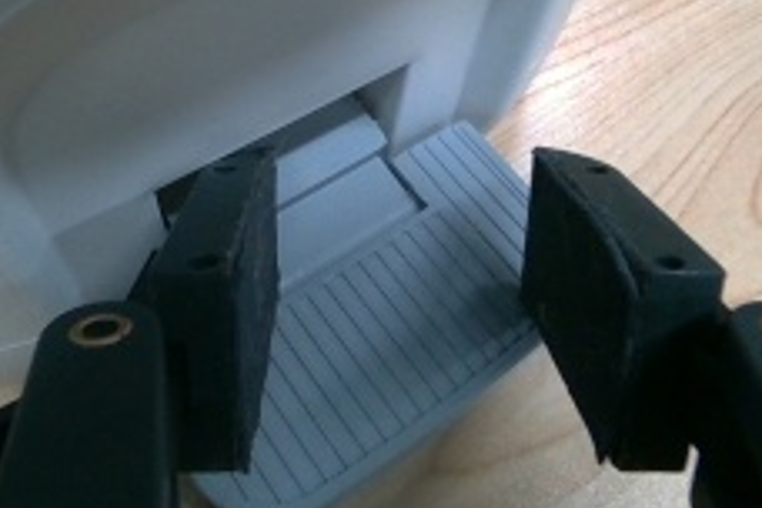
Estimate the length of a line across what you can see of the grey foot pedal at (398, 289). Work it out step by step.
Real size: about 5.5 cm
Edge pixels: (342, 495), (442, 131)
Size in the image = sqrt((442 - 342)^2 + (495 - 131)^2) = 377 px
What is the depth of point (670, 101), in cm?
14.6
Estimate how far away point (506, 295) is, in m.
0.10
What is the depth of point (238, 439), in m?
0.07
